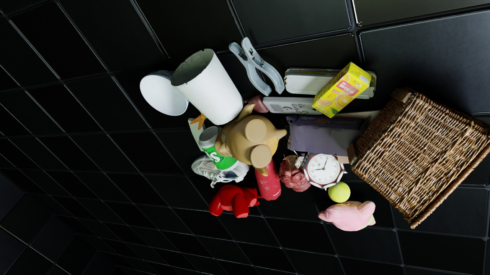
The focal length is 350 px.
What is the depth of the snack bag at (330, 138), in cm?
89.4
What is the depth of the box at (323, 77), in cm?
81.7
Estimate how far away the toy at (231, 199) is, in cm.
124.0
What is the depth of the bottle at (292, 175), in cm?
107.3
